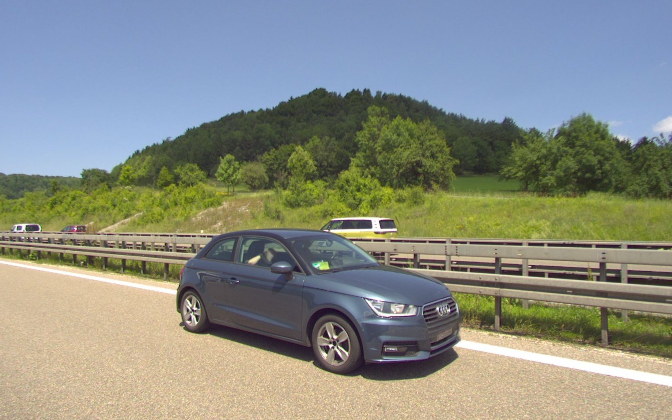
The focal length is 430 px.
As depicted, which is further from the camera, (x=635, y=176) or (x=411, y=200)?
(x=635, y=176)

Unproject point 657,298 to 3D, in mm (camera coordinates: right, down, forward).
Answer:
(3689, 992, 5285)

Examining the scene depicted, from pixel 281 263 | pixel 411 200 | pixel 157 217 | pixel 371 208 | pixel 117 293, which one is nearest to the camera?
pixel 281 263

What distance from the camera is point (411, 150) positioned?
191 feet

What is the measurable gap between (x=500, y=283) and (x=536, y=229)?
75.2 feet

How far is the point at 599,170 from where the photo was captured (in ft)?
167

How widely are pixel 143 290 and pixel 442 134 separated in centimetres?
5147

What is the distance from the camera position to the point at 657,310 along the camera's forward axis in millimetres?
5229

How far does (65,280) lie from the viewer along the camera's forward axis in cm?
1155

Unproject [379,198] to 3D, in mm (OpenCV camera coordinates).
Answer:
(3836, -1006, 39496)

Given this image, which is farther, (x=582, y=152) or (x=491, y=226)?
(x=582, y=152)

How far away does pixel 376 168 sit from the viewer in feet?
220

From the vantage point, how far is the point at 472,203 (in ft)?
112

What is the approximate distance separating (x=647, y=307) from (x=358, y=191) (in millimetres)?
35816

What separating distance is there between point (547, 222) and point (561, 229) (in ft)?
5.51

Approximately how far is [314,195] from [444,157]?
65.8 feet

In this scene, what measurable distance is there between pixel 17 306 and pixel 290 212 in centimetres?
3783

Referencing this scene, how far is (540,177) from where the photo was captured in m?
51.5

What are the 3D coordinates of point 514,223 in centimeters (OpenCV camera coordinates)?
(1148, 88, 2904)

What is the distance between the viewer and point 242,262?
5015 mm

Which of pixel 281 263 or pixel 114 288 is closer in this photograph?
pixel 281 263

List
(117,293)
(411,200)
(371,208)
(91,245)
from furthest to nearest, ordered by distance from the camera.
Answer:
(371,208) → (411,200) → (91,245) → (117,293)

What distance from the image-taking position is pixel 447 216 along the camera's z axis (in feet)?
108
